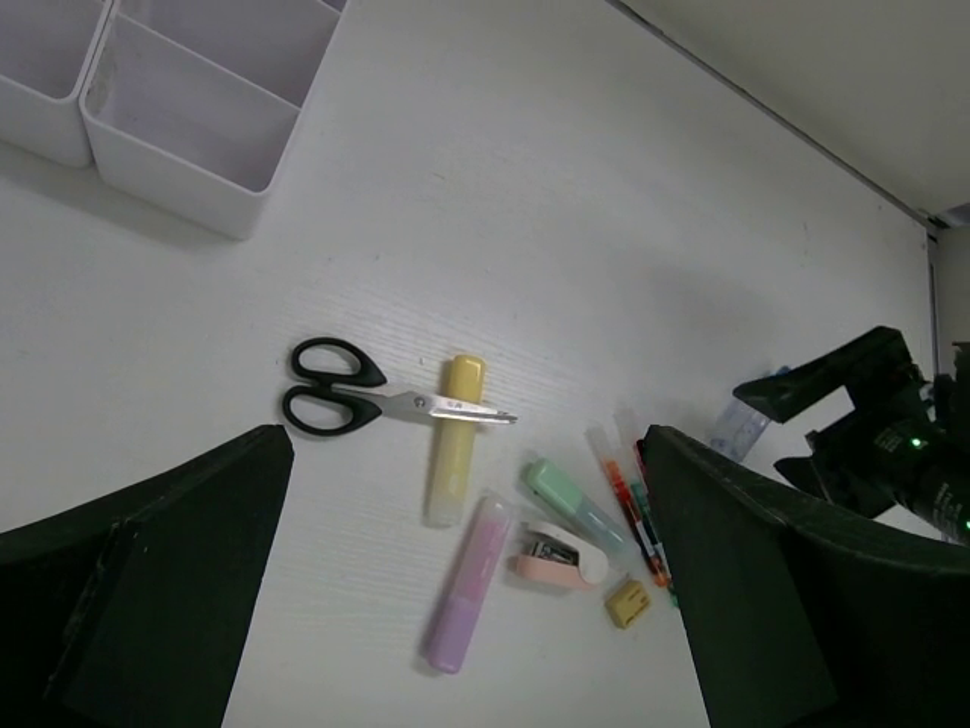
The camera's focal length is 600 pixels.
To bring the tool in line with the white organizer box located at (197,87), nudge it left.
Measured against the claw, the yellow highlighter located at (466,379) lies left.
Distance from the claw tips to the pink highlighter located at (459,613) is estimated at 27.9cm.
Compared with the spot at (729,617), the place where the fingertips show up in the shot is higher.
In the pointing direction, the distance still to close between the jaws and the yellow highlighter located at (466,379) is 17.8cm.
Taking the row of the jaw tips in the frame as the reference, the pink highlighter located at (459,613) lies below it.
